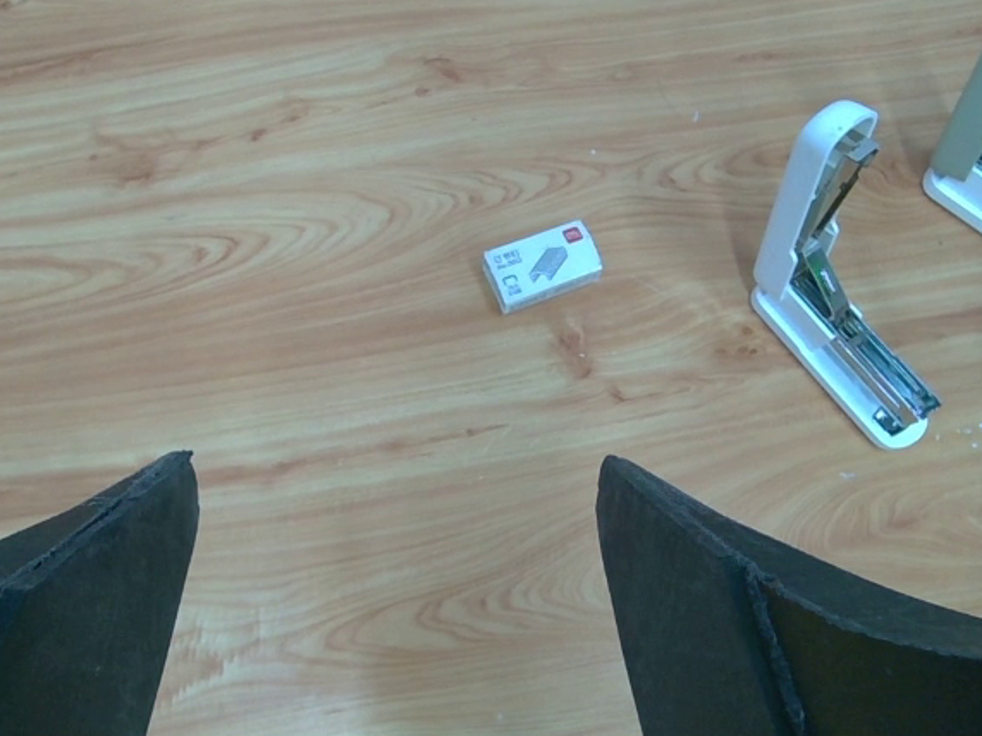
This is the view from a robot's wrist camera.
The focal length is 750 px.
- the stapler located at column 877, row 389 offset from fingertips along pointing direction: 0.140 m
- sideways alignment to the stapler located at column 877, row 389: right 0.229 m
